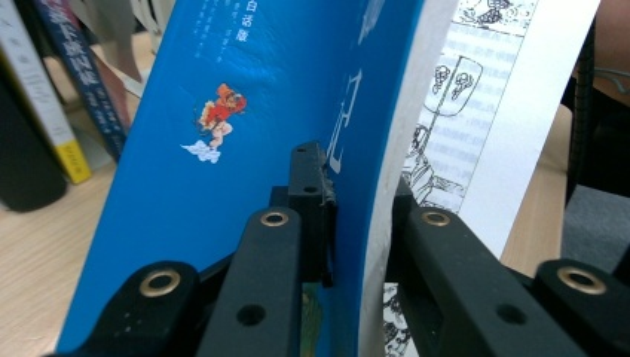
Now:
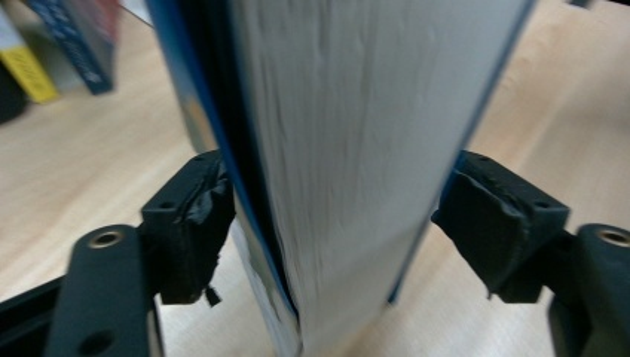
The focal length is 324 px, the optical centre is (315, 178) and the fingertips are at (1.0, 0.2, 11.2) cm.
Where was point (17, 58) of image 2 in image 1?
[68, 150]
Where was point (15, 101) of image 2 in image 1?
[60, 186]
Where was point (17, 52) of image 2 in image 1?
[68, 146]
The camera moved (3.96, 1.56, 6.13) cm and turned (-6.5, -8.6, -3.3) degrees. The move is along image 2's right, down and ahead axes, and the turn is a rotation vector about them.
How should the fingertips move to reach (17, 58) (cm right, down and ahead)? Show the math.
Match in image 1: (68, 150)
Lens distortion: small
Corrected for the turn = (68, 150) rotated by (6.5, 8.6, 3.3) degrees = (137, 105)
Disparity in x = 137 - 17 = 120 px
Pixels from centre = 137 - 315 = -178 px
Depth = (focal length * move right - pixels from centre * move ahead) / disparity = (324 * 3.96 - (-178) * 6.13) / 120 = (1283.04 - (-1091.14)) / 120 = 2374.18 / 120 = 19.8 cm
Right of the camera: about -18.4 cm
Down from the camera: about -7.4 cm
Offset = (right, down, depth) - fingertips = (-18.4, -7.4, 19.8) - (1.0, 0.2, 11.2) = (-19.4, -7.6, 8.6) cm
Is that point where the fingertips would close? no
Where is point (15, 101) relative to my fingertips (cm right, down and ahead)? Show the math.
Match in image 1: (60, 186)
Lens distortion: small
Corrected for the turn = (60, 186) rotated by (6.5, 8.6, 3.3) degrees = (131, 138)
Disparity in x = 131 - 15 = 116 px
Pixels from centre = 131 - 315 = -184 px
Depth = (focal length * move right - pixels from centre * move ahead) / disparity = (324 * 3.96 - (-184) * 6.13) / 116 = (1283.04 - (-1127.92)) / 116 = 2410.96 / 116 = 20.8 cm
Right of the camera: about -19.4 cm
Down from the camera: about -5.0 cm
Offset = (right, down, depth) - fingertips = (-19.4, -5.0, 20.8) - (1.0, 0.2, 11.2) = (-20.4, -5.2, 9.6) cm
Is that point where the fingertips would close? no
